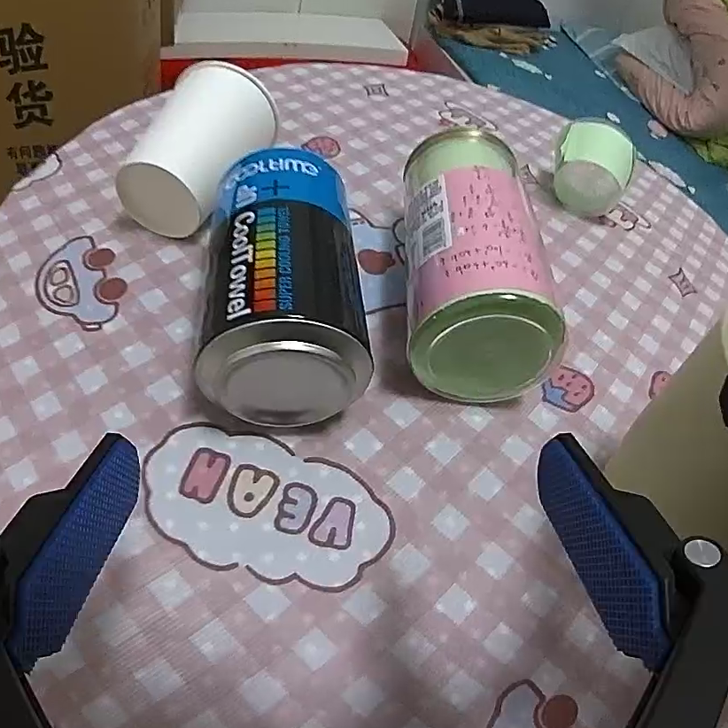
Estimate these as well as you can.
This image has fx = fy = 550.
Input: Assuming x increases rightward, does the white paper cup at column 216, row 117 have a smaller x-coordinate than the image's centre pixel?
Output: yes
Input: To push the white paper cup aside, should the gripper travel along the right or left part of the frame?
Output: left
